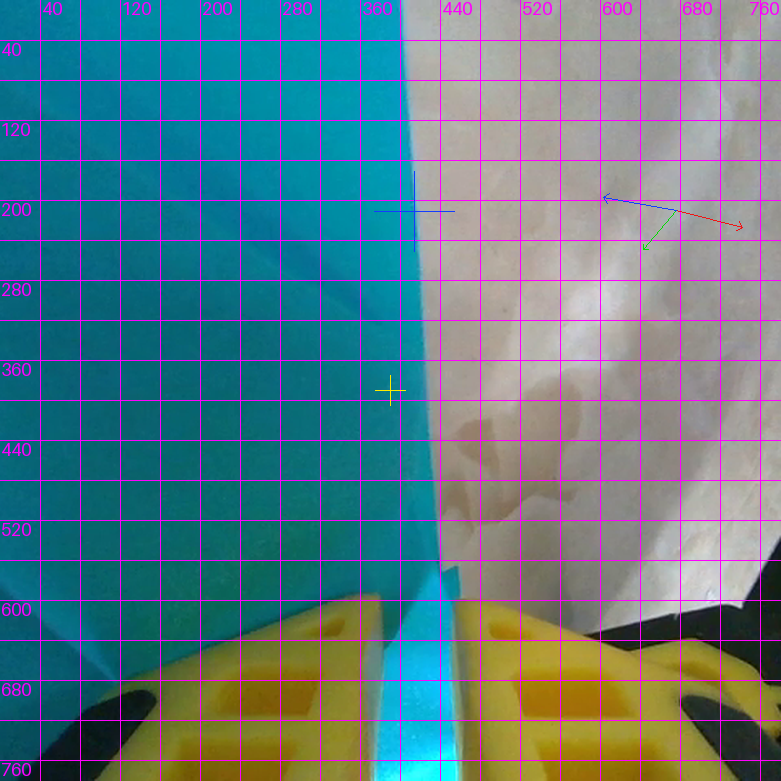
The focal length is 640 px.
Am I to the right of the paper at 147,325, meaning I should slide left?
Yes.
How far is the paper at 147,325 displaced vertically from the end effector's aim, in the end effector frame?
5.1 centimeters up.
